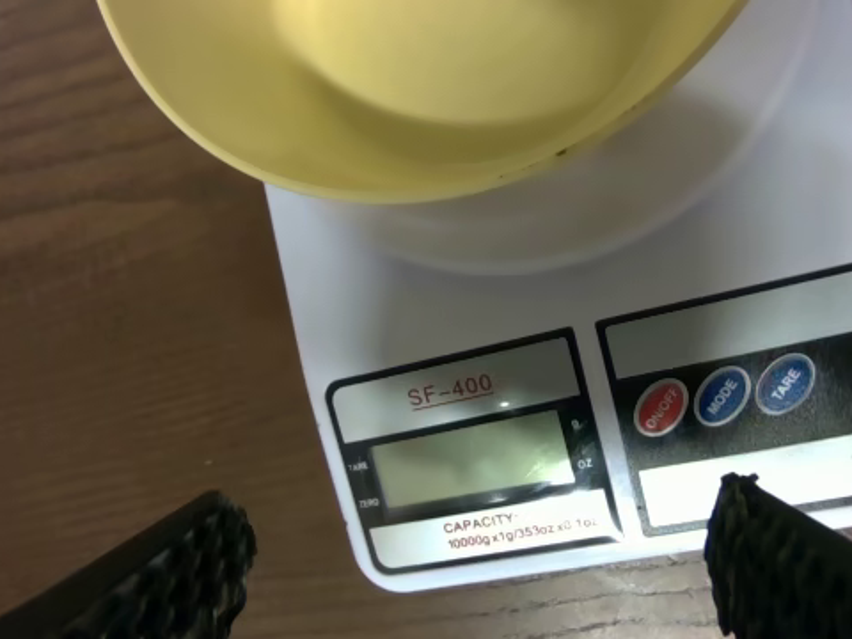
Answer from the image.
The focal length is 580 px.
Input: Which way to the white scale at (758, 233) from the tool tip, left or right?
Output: Right
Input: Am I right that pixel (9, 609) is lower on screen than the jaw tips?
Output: Yes
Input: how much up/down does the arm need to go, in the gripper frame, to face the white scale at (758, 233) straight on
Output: Up: 0.032 m
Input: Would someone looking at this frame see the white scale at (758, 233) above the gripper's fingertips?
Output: Yes
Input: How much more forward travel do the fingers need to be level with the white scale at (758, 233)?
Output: 0.058 m
